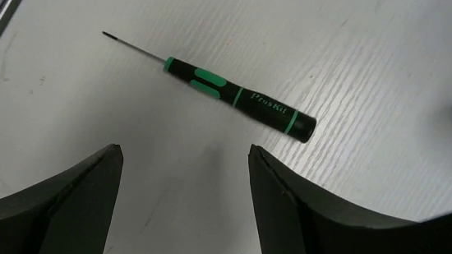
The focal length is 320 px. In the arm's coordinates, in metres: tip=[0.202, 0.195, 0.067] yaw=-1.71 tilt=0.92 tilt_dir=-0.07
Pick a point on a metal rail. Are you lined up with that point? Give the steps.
Metal rail: at (6, 18)
Spot straight below the gripper: (195, 144)
Offset right in the picture ≈ -0.136 m
Offset up in the picture ≈ 0.087 m
Picture right, in the arm's axes = (cos(yaw), sin(yaw)) = (cos(-1.71), sin(-1.71)) = (-0.139, -0.990)
Picture up, in the arm's axes = (-sin(yaw), cos(yaw)) = (0.990, -0.139)
Move = offset right × picture right + offset up × picture up = -0.136 × (-0.139, -0.990) + 0.087 × (0.990, -0.139) = (0.105, 0.123) m
Goal = tip + move = (0.202, 0.195) + (0.105, 0.123) = (0.307, 0.318) m
Length of the move = √(0.105² + 0.123²) = 0.162 m
Lined up (within 0.02 m)? 0.162 ≥ 0.02, so no
